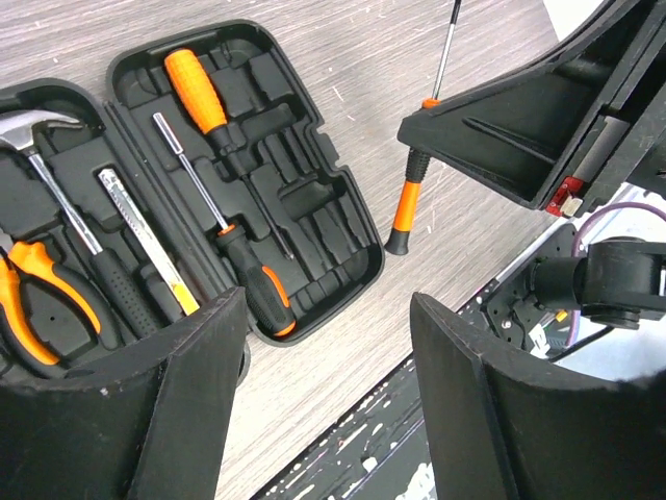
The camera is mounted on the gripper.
**Question:** Swinging the camera to the right, is the orange handle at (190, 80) lost from view later or earlier than the middle of the current shot? Answer in JSON.
**Answer:** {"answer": "earlier"}

**Question:** To centre the orange handle in view, should the wrist camera pan left or right? Answer in JSON.
**Answer:** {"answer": "left"}

